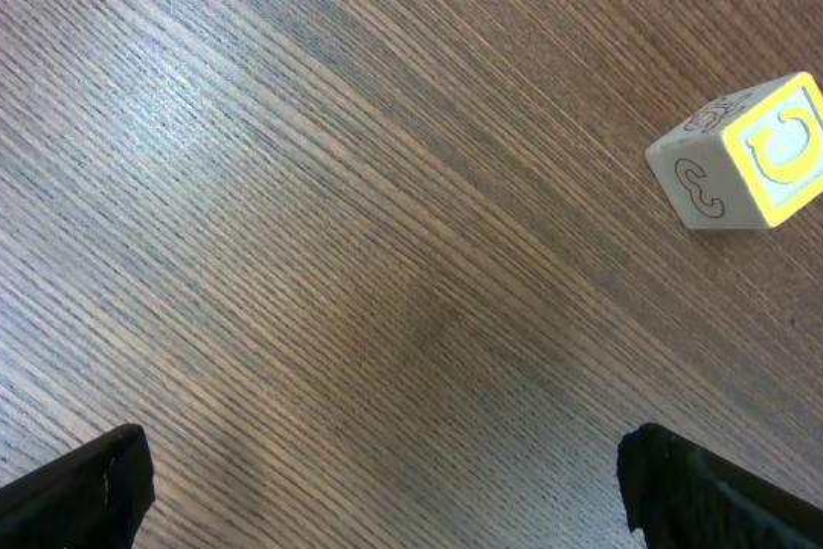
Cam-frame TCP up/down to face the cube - Up.
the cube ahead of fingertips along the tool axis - 5.5 centimeters.
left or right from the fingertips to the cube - Right.
